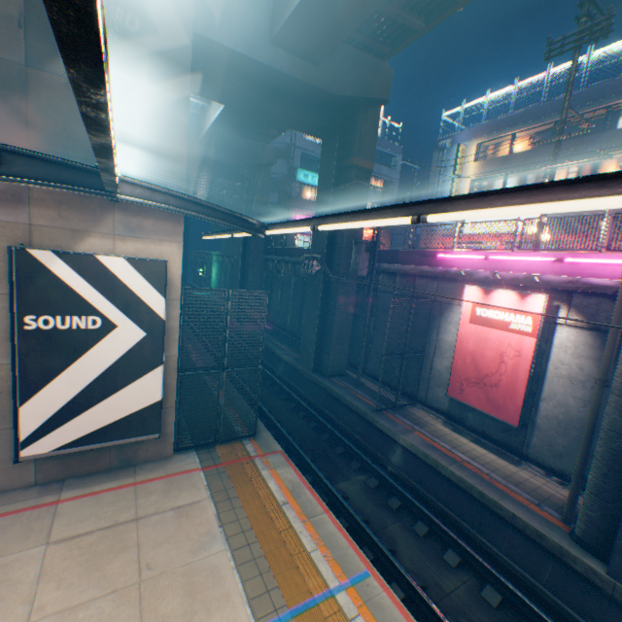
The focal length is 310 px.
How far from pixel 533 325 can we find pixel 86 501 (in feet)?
42.3

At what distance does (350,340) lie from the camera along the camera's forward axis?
18.6m

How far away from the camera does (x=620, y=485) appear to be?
22.2 feet

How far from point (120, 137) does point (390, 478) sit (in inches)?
479

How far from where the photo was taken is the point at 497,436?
36.9ft

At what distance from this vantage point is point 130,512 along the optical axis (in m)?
6.86

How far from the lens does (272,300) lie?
28.5 m

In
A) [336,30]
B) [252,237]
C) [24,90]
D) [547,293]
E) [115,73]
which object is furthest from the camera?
[252,237]

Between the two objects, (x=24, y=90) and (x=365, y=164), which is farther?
(x=365, y=164)

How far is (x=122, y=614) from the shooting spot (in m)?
4.95

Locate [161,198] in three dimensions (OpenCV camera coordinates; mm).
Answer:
(-3021, -2273, 6297)

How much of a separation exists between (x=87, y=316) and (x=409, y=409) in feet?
40.4

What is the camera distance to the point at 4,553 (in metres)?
5.70

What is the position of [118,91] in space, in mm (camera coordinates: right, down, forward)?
(-4240, -4817, 6836)

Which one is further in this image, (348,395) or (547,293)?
(348,395)

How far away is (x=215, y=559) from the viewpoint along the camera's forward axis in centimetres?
601

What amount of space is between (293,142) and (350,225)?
105ft

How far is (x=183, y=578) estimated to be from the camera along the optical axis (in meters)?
5.59

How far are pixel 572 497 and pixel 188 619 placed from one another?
9.08 metres

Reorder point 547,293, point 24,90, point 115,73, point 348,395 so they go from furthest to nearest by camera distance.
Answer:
1. point 348,395
2. point 547,293
3. point 115,73
4. point 24,90

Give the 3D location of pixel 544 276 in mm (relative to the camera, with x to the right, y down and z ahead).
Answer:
(7433, -1097, 9891)

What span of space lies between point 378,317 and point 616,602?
39.2 ft
